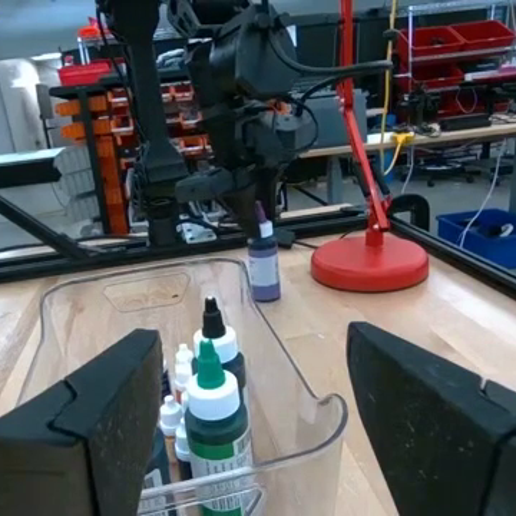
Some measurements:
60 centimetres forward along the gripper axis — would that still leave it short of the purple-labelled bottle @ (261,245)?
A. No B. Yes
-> A
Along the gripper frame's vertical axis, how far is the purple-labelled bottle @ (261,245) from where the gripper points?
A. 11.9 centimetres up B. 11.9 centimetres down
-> B
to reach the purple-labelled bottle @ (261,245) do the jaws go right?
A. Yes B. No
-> A
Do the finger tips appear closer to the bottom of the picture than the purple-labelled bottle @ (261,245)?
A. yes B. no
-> A
